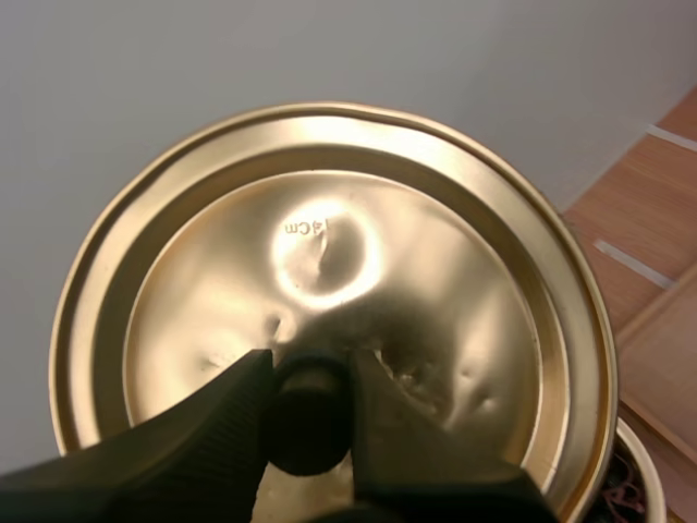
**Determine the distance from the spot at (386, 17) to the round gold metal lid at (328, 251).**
19.2 centimeters

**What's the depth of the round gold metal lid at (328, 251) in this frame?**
13.6 centimeters

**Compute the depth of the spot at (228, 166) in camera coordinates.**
13.2 centimeters

